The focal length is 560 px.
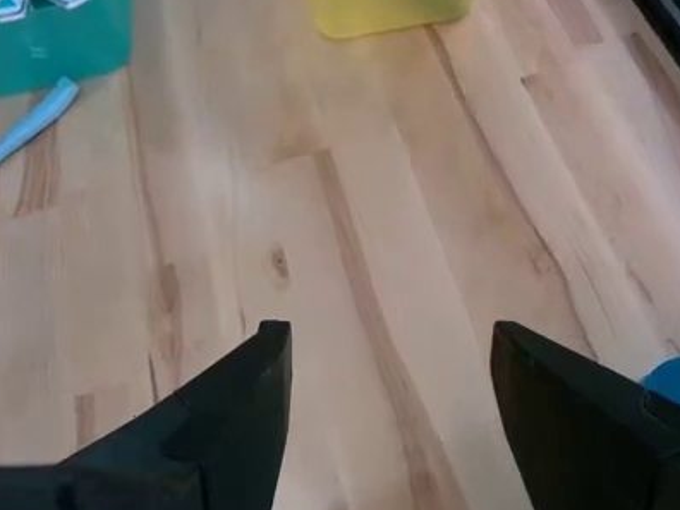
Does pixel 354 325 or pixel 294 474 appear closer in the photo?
pixel 294 474

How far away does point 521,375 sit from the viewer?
0.093 meters

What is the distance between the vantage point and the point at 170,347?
1.028 ft

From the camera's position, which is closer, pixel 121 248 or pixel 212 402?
pixel 212 402

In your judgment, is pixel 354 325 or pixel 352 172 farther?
pixel 352 172

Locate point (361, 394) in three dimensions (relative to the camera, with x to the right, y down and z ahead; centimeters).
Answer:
(1.1, 7.2, 29.0)

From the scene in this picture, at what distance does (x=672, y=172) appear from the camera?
319 mm

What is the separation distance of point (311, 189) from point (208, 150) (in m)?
0.077

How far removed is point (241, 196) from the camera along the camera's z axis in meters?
0.349

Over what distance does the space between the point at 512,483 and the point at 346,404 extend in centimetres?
8.9

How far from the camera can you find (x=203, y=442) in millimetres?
62

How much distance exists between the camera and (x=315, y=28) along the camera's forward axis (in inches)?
15.71

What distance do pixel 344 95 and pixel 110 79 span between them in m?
0.171

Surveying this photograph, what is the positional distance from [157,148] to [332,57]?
0.134 meters

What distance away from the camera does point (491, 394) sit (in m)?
0.282

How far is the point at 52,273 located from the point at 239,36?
20.7cm

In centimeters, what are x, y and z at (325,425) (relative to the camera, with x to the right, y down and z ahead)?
(-0.7, 8.7, 28.6)

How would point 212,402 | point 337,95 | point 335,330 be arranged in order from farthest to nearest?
point 337,95
point 335,330
point 212,402

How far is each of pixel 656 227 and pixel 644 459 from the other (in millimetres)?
285

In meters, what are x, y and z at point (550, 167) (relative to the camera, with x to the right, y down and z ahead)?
(0.126, -0.052, 0.330)

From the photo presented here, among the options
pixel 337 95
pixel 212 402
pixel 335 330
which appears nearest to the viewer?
pixel 212 402

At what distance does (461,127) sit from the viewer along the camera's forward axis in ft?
1.147

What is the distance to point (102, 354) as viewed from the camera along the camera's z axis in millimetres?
316
